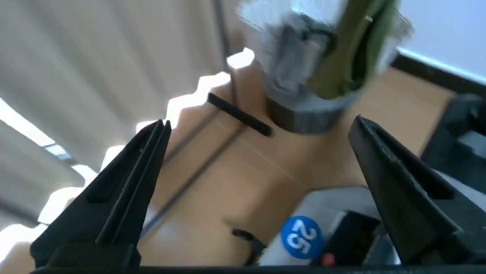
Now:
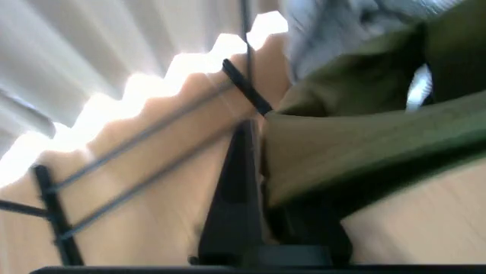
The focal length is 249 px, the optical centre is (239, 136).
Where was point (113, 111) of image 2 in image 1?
hidden
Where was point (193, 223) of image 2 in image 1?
[222, 218]
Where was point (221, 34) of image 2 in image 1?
[201, 77]
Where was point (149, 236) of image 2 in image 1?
[190, 239]
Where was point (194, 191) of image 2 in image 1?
[215, 194]
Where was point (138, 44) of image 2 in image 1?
[145, 94]
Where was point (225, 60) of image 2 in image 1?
[209, 93]
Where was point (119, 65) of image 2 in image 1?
[130, 113]
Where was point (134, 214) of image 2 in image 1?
[172, 227]
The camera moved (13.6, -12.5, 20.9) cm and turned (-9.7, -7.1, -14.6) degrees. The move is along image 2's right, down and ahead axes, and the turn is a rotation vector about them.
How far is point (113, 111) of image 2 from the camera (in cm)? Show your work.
In image 1: hidden, so can't triangulate
Depth: about 91.2 cm
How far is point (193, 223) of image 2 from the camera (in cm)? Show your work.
In image 1: (222, 218)
Lens distortion: small
Corrected for the turn = (222, 218) rotated by (9.7, 7.1, 14.6) degrees = (239, 171)
Parallax in y = 171 - 223 = -52 px
Pixels from centre = 171 - 136 = 35 px
Depth = (focal length * move down - pixels from centre * move ahead) / parallax = (249 * (-12.5) - 35 * 20.9) / (-52) = (-3112.5 - 731.5) / (-52) = -3844 / (-52) = 73.9 cm
